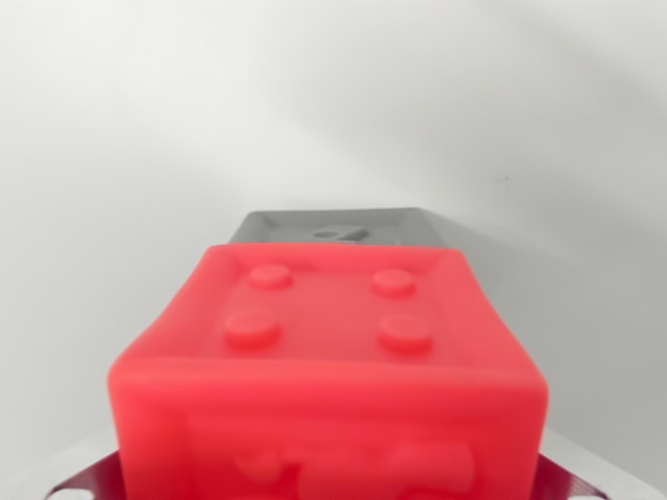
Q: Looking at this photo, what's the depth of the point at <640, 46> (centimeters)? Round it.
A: It's roughly 15 centimeters from the lens.
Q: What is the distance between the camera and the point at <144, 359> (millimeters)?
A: About 67 millimeters from the camera.
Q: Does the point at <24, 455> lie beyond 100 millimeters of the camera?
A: yes
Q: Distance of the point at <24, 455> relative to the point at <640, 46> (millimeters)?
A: ~239 millimeters
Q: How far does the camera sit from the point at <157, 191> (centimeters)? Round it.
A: 16 centimeters or so.
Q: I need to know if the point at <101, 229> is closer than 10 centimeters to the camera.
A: no
